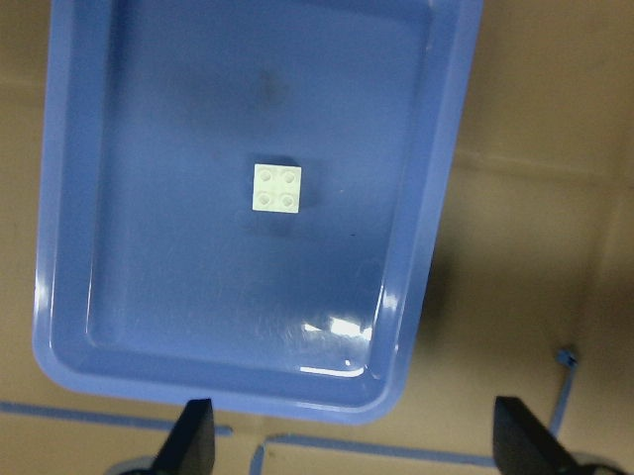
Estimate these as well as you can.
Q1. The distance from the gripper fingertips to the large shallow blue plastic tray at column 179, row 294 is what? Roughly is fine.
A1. 226 mm

